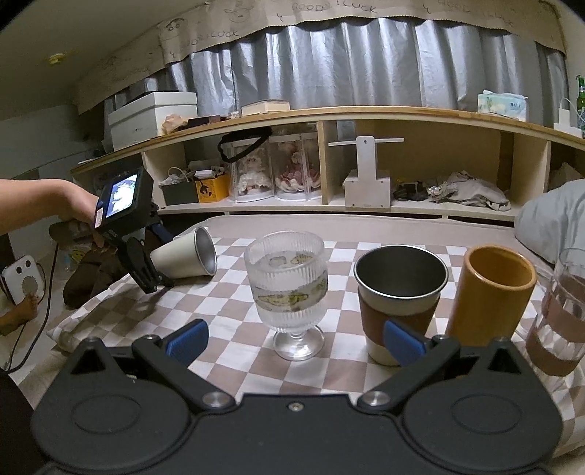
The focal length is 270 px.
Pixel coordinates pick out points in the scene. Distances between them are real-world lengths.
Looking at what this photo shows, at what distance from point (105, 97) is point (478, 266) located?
1.861 metres

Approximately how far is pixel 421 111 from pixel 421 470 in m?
0.736

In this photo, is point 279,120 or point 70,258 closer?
point 279,120

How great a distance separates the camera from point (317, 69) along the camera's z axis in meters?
0.865

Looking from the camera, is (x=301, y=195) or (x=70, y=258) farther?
(x=70, y=258)

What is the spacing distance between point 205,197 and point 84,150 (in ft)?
6.384

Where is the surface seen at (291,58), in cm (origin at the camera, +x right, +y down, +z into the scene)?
(-2.8, -74.1, 84.7)

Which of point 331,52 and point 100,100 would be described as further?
point 100,100

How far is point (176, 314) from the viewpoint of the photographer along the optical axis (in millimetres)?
355

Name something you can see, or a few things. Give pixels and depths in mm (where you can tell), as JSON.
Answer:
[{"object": "ribbed glass goblet", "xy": [287, 289]}, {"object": "checkered cloth", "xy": [226, 318], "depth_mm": 340}, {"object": "grey pillow", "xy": [552, 219]}, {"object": "brown sleeve", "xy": [379, 316]}, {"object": "orange-brown cylinder cup", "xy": [490, 292], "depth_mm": 163}, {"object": "band", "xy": [559, 314]}]

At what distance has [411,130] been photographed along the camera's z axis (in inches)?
32.33

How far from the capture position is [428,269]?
0.770 ft

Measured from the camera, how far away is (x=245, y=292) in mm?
390

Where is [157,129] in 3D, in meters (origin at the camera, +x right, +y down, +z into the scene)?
(-0.511, -0.444, 0.817)

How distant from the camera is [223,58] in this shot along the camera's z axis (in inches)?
37.09

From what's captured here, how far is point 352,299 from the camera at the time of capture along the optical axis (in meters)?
0.347

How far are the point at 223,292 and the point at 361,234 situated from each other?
357 mm

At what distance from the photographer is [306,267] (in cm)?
21.6
